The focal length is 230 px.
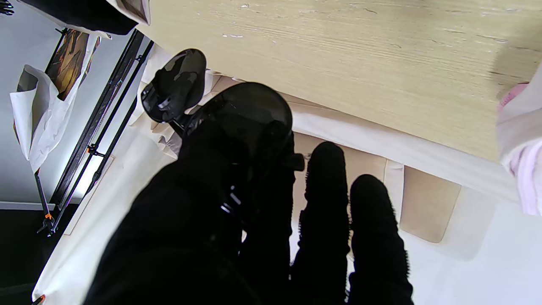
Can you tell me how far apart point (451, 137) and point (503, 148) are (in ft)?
0.857

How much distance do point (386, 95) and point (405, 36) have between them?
14.9 centimetres

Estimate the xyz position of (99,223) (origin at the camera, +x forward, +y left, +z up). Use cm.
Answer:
(82.0, 58.0, -23.9)

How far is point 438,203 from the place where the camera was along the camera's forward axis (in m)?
0.405

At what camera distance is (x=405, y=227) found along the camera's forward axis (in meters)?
0.415

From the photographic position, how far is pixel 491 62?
0.737 ft

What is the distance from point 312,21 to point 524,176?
0.273 meters

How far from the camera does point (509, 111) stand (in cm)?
18.7

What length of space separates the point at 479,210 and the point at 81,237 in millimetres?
1137

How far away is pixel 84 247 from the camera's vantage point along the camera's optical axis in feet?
2.664

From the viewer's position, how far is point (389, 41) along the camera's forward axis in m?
0.273

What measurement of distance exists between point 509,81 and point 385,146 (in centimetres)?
24.9

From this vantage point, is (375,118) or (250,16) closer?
(250,16)

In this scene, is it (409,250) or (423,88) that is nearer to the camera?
(423,88)

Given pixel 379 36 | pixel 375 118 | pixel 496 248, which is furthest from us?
pixel 375 118

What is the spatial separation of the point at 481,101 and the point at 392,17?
165 millimetres

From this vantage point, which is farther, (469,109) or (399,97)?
(399,97)

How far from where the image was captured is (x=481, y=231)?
14.47 inches

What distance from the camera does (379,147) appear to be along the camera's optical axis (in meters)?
0.483

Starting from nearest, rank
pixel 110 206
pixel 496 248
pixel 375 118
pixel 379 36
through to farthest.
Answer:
1. pixel 379 36
2. pixel 496 248
3. pixel 375 118
4. pixel 110 206

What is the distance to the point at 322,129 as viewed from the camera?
22.03 inches

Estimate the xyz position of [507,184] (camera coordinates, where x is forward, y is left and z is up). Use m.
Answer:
(0.371, -0.401, -0.045)

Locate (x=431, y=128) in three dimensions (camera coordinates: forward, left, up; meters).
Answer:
(0.397, -0.293, 0.049)
